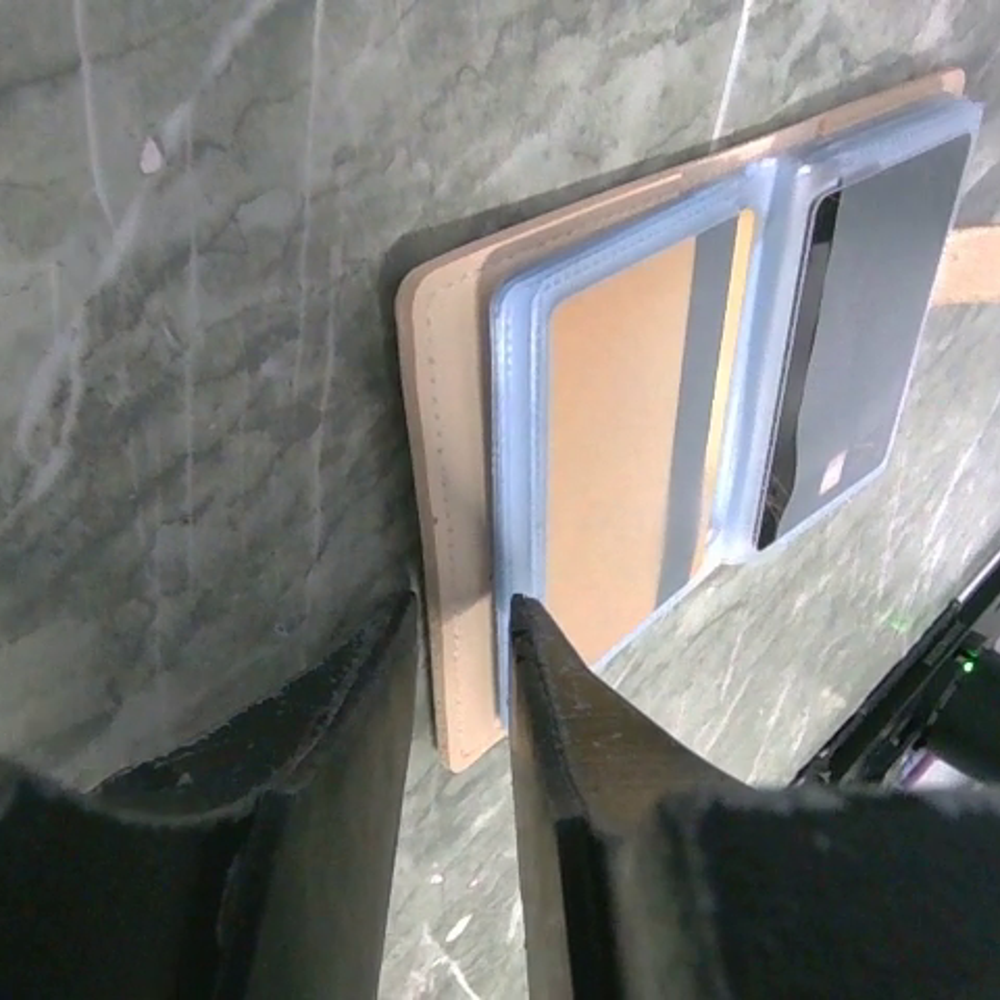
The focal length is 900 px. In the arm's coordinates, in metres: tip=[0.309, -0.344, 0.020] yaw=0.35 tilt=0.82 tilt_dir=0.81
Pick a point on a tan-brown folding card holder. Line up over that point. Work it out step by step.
Tan-brown folding card holder: pixel (446, 461)
Where the gripper would land: (450, 606)
Error right in the image ≈ -0.001 m
Error up in the image ≈ 0.028 m
Image right, in the arm's axes = (cos(yaw), sin(yaw)) = (cos(0.35), sin(0.35)) = (0.939, 0.343)
Image up, in the arm's axes = (-sin(yaw), cos(yaw)) = (-0.343, 0.939)
Move = error right × image right + error up × image up = -0.001 × (0.939, 0.343) + 0.028 × (-0.343, 0.939) = (-0.011, 0.026) m
Goal = tip + move = (0.309, -0.344) + (-0.011, 0.026) = (0.298, -0.318) m
Distance to move = √((-0.011)² + 0.026²) = 0.028 m
Lined up before moving (within 0.02 m)? 0.028 ≥ 0.02, so no
